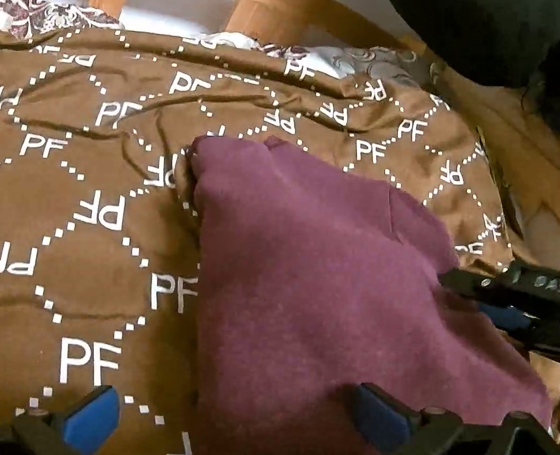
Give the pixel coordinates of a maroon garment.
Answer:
(312, 288)

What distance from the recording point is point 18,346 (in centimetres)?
15.1

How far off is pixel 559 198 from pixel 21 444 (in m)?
0.625

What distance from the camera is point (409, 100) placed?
1.388 feet

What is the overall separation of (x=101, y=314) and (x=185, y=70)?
0.232 m

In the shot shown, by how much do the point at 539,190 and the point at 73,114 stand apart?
0.590 m

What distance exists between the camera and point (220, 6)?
19.29 inches

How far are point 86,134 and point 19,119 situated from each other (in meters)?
0.055

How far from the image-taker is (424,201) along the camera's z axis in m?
0.391

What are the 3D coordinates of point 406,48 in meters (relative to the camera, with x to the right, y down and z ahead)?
(0.229, -0.327, 0.629)

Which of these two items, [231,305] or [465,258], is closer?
[231,305]

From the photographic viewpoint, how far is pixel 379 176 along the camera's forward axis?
15.38 inches

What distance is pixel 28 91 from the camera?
24.8 cm

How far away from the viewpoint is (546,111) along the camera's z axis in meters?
0.449

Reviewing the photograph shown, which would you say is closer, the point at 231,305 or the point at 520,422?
the point at 520,422

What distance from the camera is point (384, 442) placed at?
0.356 ft

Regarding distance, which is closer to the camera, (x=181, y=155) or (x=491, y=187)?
(x=181, y=155)

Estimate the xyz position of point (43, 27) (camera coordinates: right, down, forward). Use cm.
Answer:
(-24.6, -23.5, 33.5)
